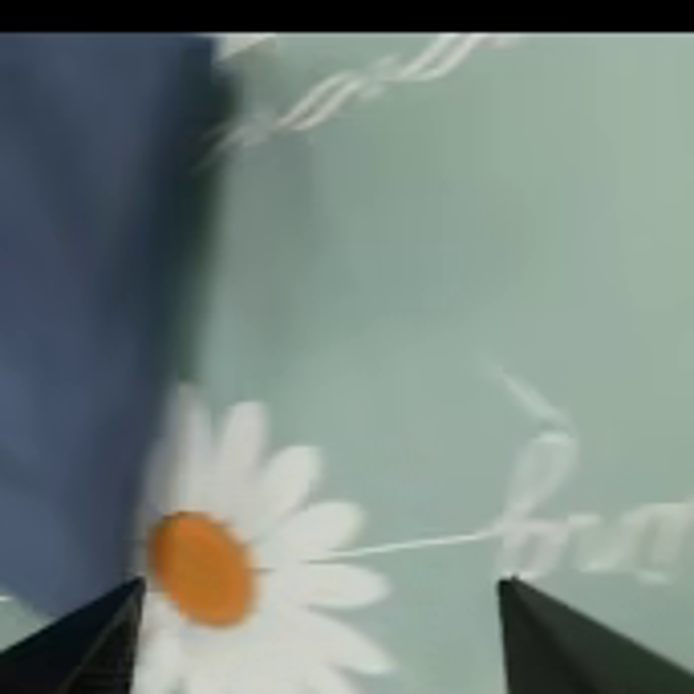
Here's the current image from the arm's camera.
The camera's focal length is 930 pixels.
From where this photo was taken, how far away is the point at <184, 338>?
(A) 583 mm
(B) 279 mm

(B) 279 mm

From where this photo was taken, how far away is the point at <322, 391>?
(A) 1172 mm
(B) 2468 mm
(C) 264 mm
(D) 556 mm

(C) 264 mm

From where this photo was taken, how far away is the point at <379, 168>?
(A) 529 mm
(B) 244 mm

(B) 244 mm

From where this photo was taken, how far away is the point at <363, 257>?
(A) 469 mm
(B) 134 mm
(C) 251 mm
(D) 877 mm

(C) 251 mm

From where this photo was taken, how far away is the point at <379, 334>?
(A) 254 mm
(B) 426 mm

(A) 254 mm

